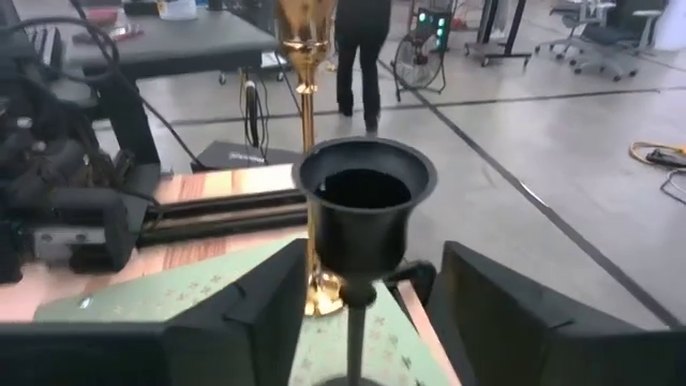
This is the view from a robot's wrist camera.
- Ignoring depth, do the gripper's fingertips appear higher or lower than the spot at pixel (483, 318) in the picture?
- Higher.
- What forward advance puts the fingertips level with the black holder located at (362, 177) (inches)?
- ~0.6 inches.
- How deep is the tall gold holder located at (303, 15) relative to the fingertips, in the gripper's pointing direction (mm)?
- ~78 millimeters.
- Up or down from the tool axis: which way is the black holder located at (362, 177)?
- Up.
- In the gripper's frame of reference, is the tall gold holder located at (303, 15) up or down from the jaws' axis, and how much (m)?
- Up by 0.076 meters.
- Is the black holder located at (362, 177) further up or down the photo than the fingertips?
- Up.
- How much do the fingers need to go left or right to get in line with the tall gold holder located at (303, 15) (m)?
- Left by 0.029 meters.
